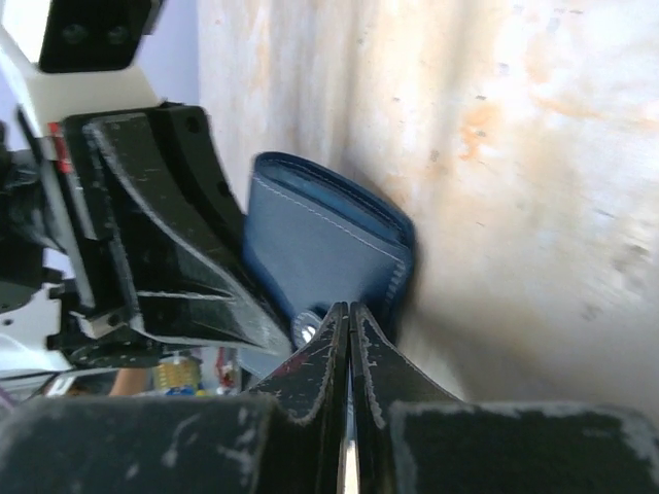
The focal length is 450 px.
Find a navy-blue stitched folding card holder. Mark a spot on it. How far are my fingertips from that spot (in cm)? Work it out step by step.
Where the fingertips would meet: pixel (352, 311), depth ≈ 14.9 cm
Navy-blue stitched folding card holder: pixel (330, 242), depth ≈ 15.1 cm
Ahead = object depth - fingertip depth = 15.1 - 14.9 = 0.2 cm
Right of the fingertips ≈ -0.8 cm
Down from the fingertips ≈ -2.3 cm
Distance = sqrt(ahead^2 + right^2 + down^2) = sqrt(0.2^2 + (-0.8)^2 + (-2.3)^2) = 2.4 cm
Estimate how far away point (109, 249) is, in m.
0.196
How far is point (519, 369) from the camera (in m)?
0.101
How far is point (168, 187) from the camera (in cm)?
18.6
